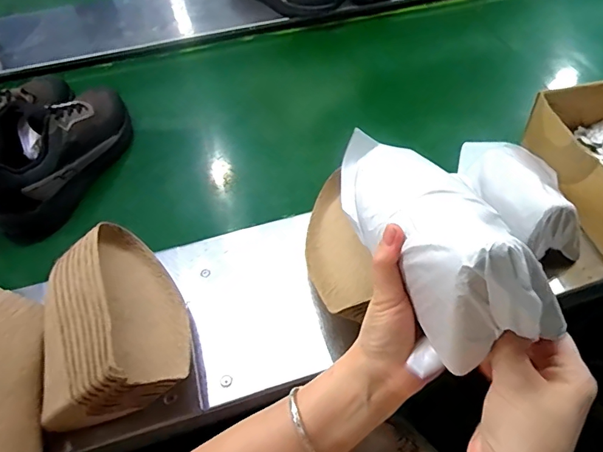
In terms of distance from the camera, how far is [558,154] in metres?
0.624

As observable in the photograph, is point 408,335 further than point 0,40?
No

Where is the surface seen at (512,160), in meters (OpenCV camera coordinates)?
(0.298, -0.093, 0.636)

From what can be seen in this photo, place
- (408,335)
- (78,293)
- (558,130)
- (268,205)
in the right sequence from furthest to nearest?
(268,205) > (558,130) > (78,293) > (408,335)

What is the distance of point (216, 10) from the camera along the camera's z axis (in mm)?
1124

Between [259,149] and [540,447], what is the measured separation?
2.271ft

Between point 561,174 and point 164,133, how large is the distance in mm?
663

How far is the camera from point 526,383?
26.3 centimetres

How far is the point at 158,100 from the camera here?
2.967 ft

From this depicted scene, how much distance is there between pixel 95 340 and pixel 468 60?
33.22 inches

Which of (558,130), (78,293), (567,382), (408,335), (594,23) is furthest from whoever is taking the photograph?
(594,23)

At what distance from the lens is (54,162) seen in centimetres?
68.6

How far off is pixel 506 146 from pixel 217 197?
0.476m

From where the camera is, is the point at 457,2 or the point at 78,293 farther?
the point at 457,2

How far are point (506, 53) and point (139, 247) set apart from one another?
79.4 cm

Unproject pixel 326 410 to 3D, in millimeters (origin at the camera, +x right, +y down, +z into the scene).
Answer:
(19, 137, 340)

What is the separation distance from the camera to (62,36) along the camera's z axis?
1.058 m

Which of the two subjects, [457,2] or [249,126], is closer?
[249,126]

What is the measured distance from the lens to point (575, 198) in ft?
2.013

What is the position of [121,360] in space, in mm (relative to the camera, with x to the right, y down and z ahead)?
(-194, 146, 505)

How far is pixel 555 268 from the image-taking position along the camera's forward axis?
599mm

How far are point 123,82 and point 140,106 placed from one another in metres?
0.108

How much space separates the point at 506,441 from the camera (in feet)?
0.838
